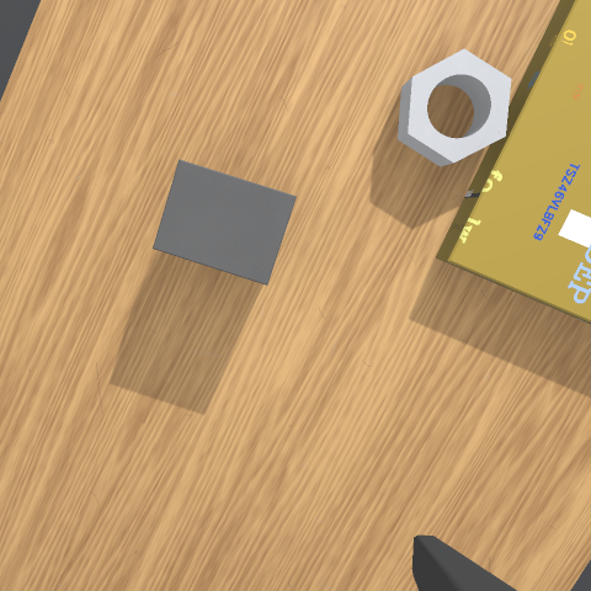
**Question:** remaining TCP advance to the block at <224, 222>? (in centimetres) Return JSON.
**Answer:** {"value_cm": 12.4}

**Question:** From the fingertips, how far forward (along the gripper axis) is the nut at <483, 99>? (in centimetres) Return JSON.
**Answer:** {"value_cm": 15.4}

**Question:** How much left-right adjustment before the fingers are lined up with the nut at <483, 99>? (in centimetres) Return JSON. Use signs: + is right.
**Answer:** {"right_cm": 11.1}

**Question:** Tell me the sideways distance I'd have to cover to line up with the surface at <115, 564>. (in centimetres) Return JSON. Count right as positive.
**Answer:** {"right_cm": -5.0}

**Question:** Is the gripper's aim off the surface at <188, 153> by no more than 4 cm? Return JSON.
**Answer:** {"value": false}

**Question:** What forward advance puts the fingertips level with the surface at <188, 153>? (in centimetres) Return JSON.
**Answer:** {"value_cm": 17.3}

